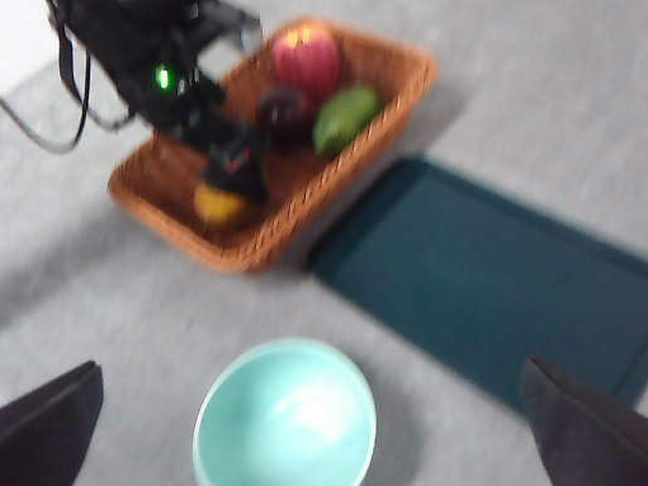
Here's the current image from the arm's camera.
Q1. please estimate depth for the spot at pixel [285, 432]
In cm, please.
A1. 42.3 cm

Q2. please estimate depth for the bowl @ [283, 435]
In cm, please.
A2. 42.2 cm

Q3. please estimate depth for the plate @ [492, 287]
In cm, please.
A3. 45.5 cm

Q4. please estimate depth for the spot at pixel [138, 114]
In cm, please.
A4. 43.5 cm

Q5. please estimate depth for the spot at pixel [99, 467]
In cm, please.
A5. 43.7 cm

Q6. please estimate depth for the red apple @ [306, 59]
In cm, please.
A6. 56.0 cm

